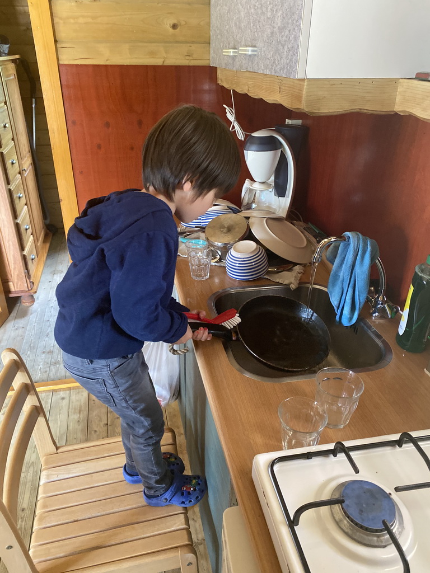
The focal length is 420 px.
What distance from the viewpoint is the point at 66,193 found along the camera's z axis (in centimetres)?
183

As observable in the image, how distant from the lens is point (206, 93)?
5.83 feet

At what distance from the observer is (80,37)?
1567 millimetres

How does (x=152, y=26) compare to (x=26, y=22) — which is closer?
(x=152, y=26)

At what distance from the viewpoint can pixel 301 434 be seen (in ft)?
2.40

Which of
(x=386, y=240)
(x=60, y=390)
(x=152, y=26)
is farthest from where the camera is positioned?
(x=60, y=390)

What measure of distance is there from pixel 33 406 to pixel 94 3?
4.65 feet

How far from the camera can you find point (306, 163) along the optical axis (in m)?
1.64

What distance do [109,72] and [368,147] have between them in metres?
1.07

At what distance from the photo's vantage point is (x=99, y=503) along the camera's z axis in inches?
42.3

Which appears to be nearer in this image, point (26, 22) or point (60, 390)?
point (60, 390)

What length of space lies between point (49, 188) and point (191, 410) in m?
3.10

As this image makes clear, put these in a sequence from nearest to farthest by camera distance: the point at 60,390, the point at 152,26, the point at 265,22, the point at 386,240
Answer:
the point at 265,22 → the point at 386,240 → the point at 152,26 → the point at 60,390

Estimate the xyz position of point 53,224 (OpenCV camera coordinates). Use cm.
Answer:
(-152, -58, 393)

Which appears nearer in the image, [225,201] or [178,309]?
[178,309]

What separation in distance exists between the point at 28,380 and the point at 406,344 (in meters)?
0.92

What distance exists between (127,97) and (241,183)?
617 mm

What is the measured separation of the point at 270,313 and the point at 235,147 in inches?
18.9

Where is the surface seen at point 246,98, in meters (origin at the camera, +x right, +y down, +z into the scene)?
(0.14, -0.81, 1.79)

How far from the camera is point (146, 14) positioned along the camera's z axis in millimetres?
1582

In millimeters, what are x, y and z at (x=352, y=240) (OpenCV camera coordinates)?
(343, -115, 1039)

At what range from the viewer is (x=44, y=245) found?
11.5 ft

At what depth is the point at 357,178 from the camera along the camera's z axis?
1279 mm
